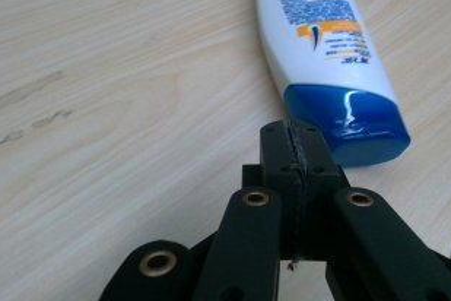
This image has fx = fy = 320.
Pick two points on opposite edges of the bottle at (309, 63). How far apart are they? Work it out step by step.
True span ≈ 5.6 cm
Edges: (273, 79), (369, 37)
Span in pixels = √((369 − 273)² + (79 − 37)²) = 105 px
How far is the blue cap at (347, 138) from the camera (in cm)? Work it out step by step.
True span ≈ 3.6 cm
Edges: (347, 89), (347, 165)
Span in pixels = 165 − 89 = 76 px
Distance from the camera = focal length × true span ÷ span in pixels = 320 × 3.6 ÷ 76 = 15.2 cm
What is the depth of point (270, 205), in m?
0.069
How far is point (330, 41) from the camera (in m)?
0.160
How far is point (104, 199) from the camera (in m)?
0.140
